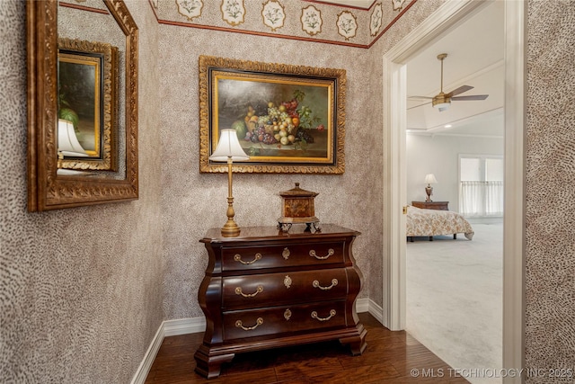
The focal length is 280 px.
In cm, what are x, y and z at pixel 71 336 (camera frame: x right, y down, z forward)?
(-73, 49, 94)

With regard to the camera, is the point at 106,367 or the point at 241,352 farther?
the point at 241,352

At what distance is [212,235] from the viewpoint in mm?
1937

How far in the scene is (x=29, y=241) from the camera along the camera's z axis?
0.73 meters

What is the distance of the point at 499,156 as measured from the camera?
338 inches

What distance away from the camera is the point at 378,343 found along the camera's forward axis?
82.8 inches

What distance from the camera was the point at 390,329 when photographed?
2293 mm

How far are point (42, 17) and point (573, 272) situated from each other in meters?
1.91

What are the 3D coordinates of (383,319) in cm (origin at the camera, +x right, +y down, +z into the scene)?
(82, 109, 238)

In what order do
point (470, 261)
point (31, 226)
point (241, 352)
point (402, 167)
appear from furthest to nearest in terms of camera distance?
point (470, 261) > point (402, 167) > point (241, 352) > point (31, 226)

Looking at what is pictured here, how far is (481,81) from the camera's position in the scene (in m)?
4.64

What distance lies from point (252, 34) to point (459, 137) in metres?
8.00

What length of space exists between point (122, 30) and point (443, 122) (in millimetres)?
6979

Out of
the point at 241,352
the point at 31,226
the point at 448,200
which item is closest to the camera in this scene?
the point at 31,226

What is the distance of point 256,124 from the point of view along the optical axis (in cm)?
232

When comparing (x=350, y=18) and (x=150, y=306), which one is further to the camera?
(x=350, y=18)

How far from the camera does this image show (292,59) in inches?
95.3

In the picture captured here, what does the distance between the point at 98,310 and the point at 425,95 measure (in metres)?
6.04

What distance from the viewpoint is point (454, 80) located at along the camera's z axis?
4.73m

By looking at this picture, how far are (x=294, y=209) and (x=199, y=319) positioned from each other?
4.06ft

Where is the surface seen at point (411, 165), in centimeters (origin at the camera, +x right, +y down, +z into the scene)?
(351, -73, 786)

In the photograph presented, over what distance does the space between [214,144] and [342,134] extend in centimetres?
112

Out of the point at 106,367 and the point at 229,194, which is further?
the point at 229,194
